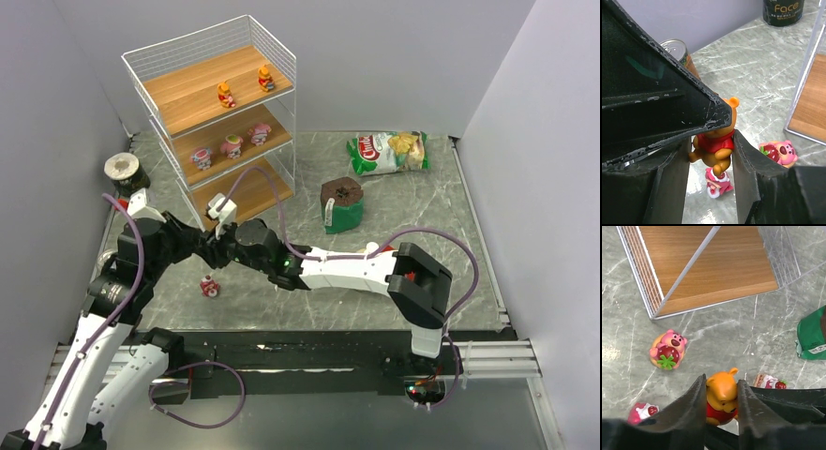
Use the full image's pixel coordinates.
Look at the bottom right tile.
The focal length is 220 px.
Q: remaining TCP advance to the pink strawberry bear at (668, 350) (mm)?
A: 123
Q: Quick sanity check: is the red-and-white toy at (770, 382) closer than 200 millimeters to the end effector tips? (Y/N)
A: N
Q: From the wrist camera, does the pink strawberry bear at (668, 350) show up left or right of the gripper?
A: left
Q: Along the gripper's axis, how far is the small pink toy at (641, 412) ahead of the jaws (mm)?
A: 38
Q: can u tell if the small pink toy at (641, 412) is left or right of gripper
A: left
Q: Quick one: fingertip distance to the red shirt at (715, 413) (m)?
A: 0.022
